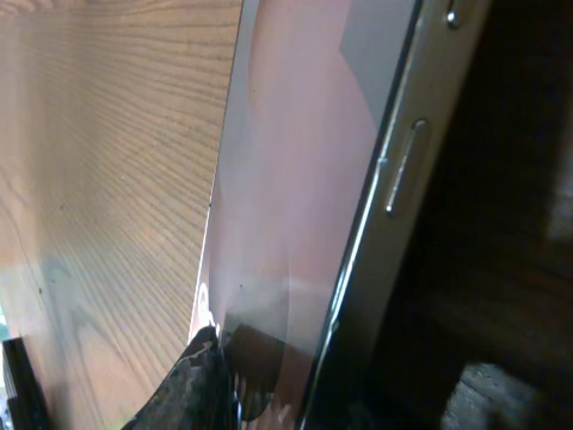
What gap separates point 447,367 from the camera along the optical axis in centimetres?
7.7

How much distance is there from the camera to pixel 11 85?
0.399 meters

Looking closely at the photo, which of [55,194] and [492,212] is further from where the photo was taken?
[55,194]

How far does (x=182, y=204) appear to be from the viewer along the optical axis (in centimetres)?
14.7

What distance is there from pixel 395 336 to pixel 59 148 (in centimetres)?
27.9

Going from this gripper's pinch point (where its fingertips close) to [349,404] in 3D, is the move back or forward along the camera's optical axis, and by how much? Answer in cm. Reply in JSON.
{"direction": "back", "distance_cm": 3.3}

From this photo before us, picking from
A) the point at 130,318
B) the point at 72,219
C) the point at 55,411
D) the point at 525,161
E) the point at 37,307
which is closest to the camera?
the point at 525,161

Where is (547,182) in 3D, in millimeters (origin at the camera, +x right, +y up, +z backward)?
(41, 5, -63)

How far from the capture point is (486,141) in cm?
6.9

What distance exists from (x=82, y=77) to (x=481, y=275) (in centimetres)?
23.8

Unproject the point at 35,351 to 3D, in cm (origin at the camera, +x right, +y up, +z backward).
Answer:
(-27.6, -15.1, -40.7)

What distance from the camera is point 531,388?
66mm

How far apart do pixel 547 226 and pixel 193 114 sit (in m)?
0.111

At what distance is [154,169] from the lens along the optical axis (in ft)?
0.531

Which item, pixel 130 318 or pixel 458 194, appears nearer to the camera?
pixel 458 194

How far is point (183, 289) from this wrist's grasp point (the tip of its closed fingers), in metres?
0.067

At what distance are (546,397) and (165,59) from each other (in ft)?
0.502

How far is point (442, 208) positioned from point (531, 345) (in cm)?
2.7

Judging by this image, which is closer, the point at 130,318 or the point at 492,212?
the point at 492,212

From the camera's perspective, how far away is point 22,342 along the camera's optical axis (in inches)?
18.38

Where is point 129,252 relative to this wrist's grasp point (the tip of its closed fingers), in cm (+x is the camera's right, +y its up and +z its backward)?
(-7.2, 1.6, -9.3)

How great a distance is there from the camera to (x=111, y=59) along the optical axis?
189 millimetres

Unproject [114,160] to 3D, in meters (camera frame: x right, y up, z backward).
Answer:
(-0.090, 0.028, -0.196)

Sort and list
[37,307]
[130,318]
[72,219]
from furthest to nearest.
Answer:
[37,307] → [72,219] → [130,318]

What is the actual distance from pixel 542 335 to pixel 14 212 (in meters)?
0.520

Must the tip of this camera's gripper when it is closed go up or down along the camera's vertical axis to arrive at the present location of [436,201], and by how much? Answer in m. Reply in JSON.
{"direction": "up", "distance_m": 0.037}

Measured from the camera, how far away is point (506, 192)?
67mm
